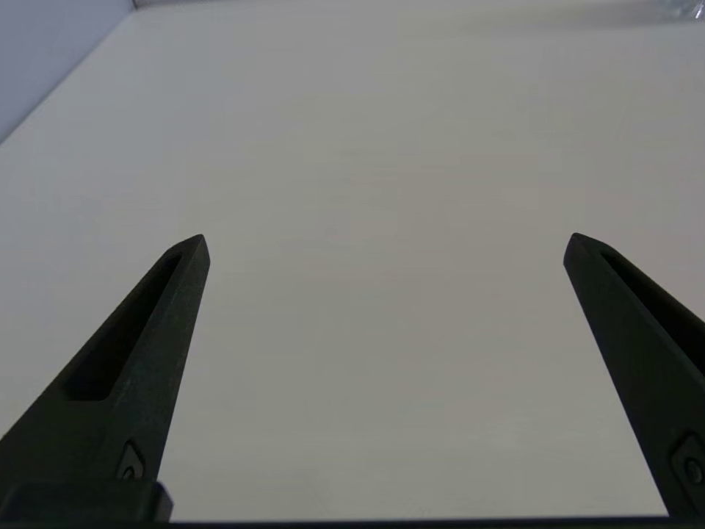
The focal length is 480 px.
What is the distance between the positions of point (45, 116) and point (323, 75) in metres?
0.23

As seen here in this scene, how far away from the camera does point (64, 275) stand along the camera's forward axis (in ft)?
0.86

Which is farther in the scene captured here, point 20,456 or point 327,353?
point 327,353

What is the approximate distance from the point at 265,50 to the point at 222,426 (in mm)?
374

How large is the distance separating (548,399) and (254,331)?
0.13m

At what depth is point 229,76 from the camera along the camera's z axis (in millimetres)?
416

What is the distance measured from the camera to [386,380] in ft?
0.65

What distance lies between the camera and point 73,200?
0.31 meters

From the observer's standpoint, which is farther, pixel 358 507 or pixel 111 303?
pixel 111 303

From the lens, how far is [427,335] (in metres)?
0.21

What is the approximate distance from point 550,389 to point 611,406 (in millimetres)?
23

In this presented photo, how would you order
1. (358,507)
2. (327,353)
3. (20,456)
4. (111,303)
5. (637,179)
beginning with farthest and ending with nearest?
(637,179), (111,303), (327,353), (358,507), (20,456)

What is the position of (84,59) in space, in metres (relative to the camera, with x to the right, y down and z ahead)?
(-0.270, -0.206, 0.478)

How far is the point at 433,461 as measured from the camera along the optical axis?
0.569ft

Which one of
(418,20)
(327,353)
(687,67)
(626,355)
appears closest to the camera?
(626,355)

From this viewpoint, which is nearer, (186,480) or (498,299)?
(186,480)

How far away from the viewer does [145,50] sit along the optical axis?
478 mm

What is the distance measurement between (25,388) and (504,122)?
0.32m

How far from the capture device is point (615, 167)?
0.28m

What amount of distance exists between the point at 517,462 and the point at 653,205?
17.0 cm

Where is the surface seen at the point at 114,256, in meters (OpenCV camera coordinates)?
(-0.135, -0.005, 0.269)

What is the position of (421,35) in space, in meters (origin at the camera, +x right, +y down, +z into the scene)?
(0.064, -0.211, 0.438)

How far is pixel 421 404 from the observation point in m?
0.19
